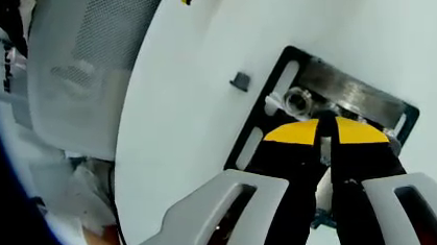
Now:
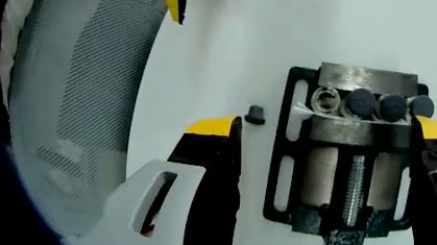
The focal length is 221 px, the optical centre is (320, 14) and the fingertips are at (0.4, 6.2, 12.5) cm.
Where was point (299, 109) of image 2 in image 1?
[272, 100]
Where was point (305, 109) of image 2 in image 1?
[277, 102]
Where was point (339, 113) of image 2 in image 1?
[310, 115]
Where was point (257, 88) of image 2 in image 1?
[252, 54]
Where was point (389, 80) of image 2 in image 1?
[373, 102]
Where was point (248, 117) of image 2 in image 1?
[234, 82]
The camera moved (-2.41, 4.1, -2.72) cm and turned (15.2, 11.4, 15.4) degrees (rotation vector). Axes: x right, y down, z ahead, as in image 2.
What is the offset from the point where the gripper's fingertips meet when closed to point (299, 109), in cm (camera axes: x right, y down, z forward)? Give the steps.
Same point in image 1: (272, 100)
Lens distortion: small
Without the rotation = (272, 100) rotated by (-15.2, -11.4, -15.4) degrees = (251, 205)
Shift in y = 205 - 109 = 96 px
Pixels from centre = 205 - 14 = 191 px
Depth = (focal length * move down - pixels from centre * move ahead) / shift = (221 * 4.1 - 191 * (-2.72)) / 96 = (906.1 - (-519.52)) / 96 = 1425.62 / 96 = 14.9 cm
Right of the camera ≈ -1.5 cm
Down from the camera ≈ 6.9 cm
Offset = (right, down, depth) - fingertips = (-1.5, 6.9, 14.9) - (0.4, 6.2, 12.5) = (-1.9, 0.7, 2.4) cm
Would closing now pinch that exact spot? no
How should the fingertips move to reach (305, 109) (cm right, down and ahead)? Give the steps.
Same point in image 1: (277, 102)
Lens distortion: small
Without the rotation = (277, 102) rotated by (-15.2, -11.4, -15.4) degrees = (258, 205)
Shift in y = 205 - 109 = 96 px
Pixels from centre = 205 - 14 = 191 px
Depth = (focal length * move down - pixels from centre * move ahead) / shift = (221 * 4.1 - 191 * (-2.72)) / 96 = (906.1 - (-519.52)) / 96 = 1425.62 / 96 = 14.9 cm
Right of the camera ≈ -1.1 cm
Down from the camera ≈ 6.9 cm
Offset = (right, down, depth) - fingertips = (-1.1, 6.9, 14.9) - (0.4, 6.2, 12.5) = (-1.5, 0.7, 2.4) cm
Would closing now pinch that exact spot? no
